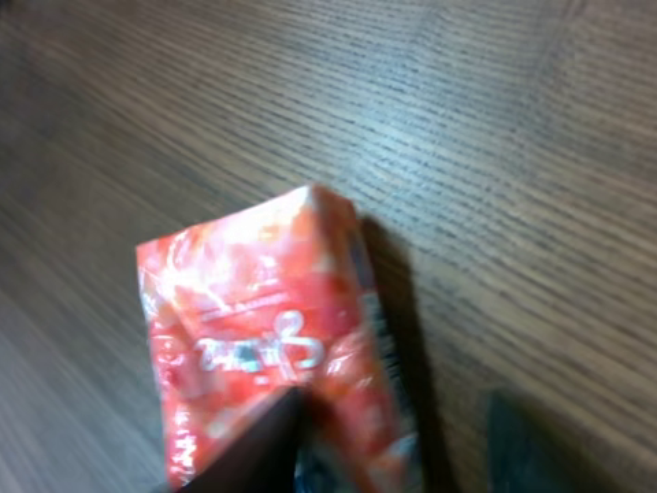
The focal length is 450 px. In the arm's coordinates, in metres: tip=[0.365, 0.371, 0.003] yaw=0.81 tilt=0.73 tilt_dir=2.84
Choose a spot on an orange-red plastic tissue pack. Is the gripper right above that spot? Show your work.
Orange-red plastic tissue pack: pixel (258, 286)
Spot straight below the gripper: (394, 408)
Offset right in the picture ≈ -0.026 m
Offset up in the picture ≈ 0.025 m
Picture right, in the arm's axes = (cos(yaw), sin(yaw)) = (cos(0.81), sin(0.81)) = (0.689, 0.724)
Picture up, in the arm's axes = (-sin(yaw), cos(yaw)) = (-0.724, 0.689)
Move = offset right · picture right + offset up · picture up = -0.026 · (0.689, 0.724) + 0.025 · (-0.724, 0.689) = (-0.036, -0.002) m
New position = tip + move = (0.365, 0.371) + (-0.036, -0.002) = (0.329, 0.369) m
Length of the move = √((-0.036)² + (-0.002)²) = 0.036 m
Lined up (within 0.02 m)? 0.036 ≥ 0.02, so no
